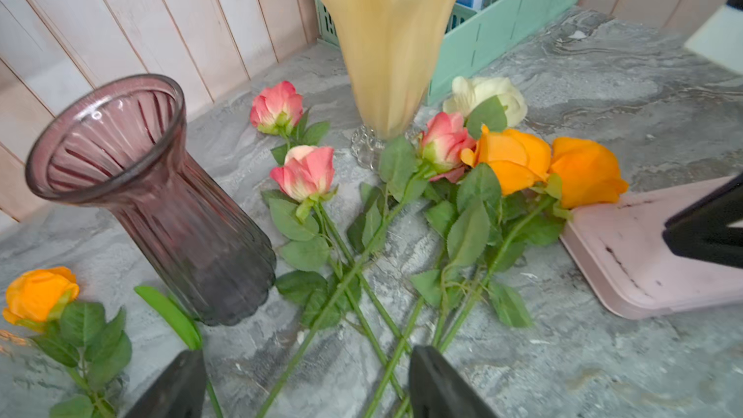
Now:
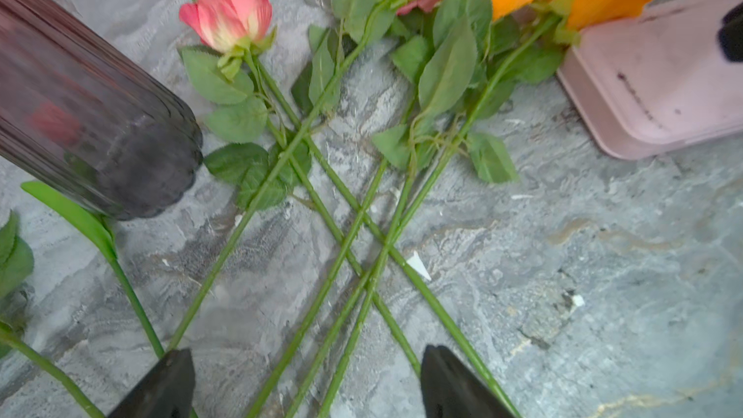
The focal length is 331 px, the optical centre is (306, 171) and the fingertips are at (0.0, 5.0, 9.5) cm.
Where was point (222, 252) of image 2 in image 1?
[288, 364]
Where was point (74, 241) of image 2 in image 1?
[166, 339]
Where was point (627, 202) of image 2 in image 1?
[634, 357]
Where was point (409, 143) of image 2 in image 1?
[441, 285]
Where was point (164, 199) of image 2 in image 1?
[244, 311]
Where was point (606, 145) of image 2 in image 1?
[607, 304]
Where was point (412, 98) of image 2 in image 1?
[443, 249]
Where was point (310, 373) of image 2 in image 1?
out of view
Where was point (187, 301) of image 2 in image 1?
[254, 405]
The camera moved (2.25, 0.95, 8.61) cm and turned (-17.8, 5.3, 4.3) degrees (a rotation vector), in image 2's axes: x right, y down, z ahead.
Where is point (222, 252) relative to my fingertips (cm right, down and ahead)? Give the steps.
In image 1: (288, 364)
Lens distortion: small
With the camera's turn undone = (288, 364) rotated by (17.8, -5.3, -4.3) degrees = (270, 247)
Disparity in x = 270 - 222 = 48 px
Pixels from centre = 270 - 306 = -36 px
Depth = (focal length × move right - pixels from centre × move ahead) / disparity = (331 × 2.25 - (-36) × 8.61) / 48 = (744.75 - (-309.96)) / 48 = 1054.71 / 48 = 22.0 cm
Right of the camera ≈ -5.6 cm
Down from the camera ≈ 5.1 cm
From the fingertips = (right, down, depth) - fingertips = (-5.6, 5.1, 22.0) - (0.0, 5.0, 9.5) = (-5.6, 0.1, 12.5) cm
If I closed now, would that point be between the fingertips? no
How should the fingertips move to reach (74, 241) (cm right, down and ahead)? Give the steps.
In image 1: (166, 339)
Lens distortion: small
With the camera's turn undone = (166, 339) rotated by (17.8, -5.3, -4.3) degrees = (154, 238)
Disparity in x = 154 - 74 = 80 px
Pixels from centre = 154 - 306 = -152 px
Depth = (focal length × move right - pixels from centre × move ahead) / disparity = (331 × 2.25 - (-152) × 8.61) / 80 = (744.75 - (-1308.72)) / 80 = 2053.47 / 80 = 25.7 cm
Right of the camera ≈ -18.0 cm
Down from the camera ≈ 5.1 cm
From the fingertips = (right, down, depth) - fingertips = (-18.0, 5.1, 25.7) - (0.0, 5.0, 9.5) = (-18.0, 0.1, 16.2) cm
If I closed now, would that point be between the fingertips? no
